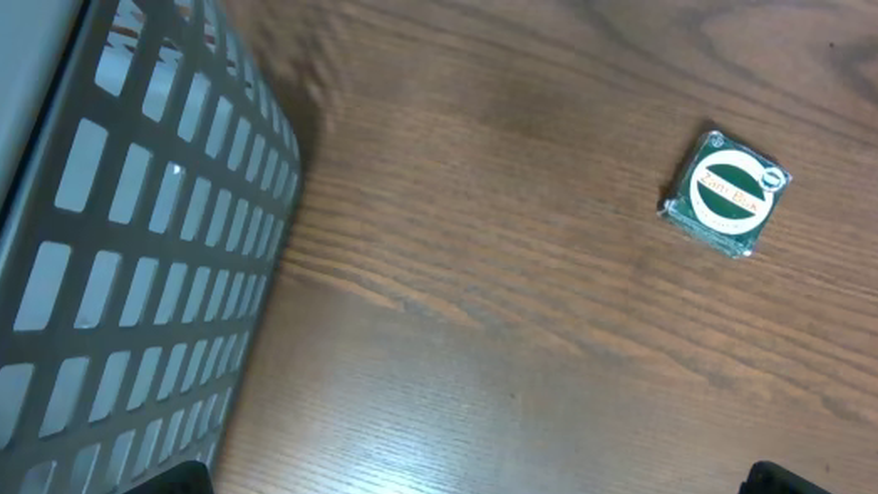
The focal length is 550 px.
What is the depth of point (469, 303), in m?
0.383
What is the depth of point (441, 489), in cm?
37.8
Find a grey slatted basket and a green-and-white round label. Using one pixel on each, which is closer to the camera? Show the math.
Grey slatted basket: pixel (116, 166), depth ≈ 17.1 cm
Green-and-white round label: pixel (733, 183), depth ≈ 35.7 cm
Compare the depths: 17.1 < 35.7
Closer: grey slatted basket
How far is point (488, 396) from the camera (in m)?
0.380
